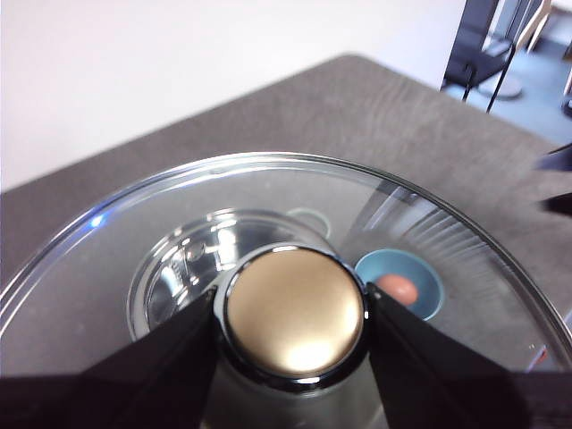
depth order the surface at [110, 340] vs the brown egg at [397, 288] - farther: The brown egg at [397, 288].
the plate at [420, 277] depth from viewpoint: 574 millimetres.
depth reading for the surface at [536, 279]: 630 millimetres.
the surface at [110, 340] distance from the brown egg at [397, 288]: 456 millimetres.
